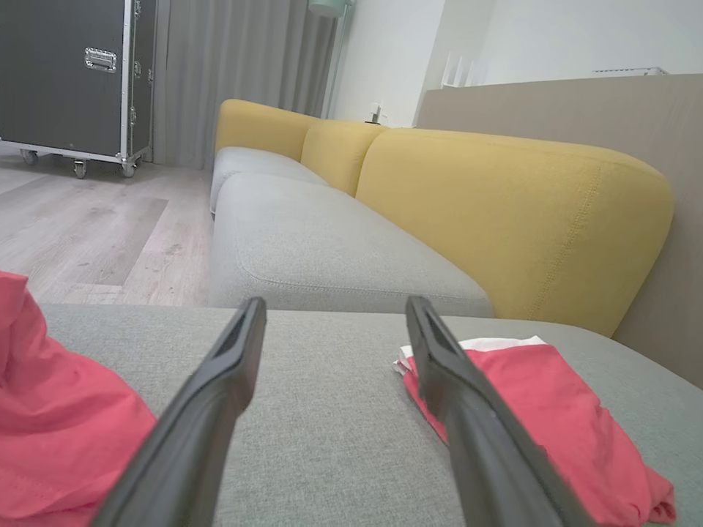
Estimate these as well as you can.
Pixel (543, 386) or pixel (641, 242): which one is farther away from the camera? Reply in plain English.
Probably pixel (641, 242).

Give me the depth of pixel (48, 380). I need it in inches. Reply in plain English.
Close to 8.0 in.

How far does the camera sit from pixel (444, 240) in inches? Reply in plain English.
Roughly 40.5 in from the viewpoint.

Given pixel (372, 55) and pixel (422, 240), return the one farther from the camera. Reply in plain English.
That's pixel (372, 55).

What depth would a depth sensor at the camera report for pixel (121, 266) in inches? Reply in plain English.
Estimated at 46.6 in.

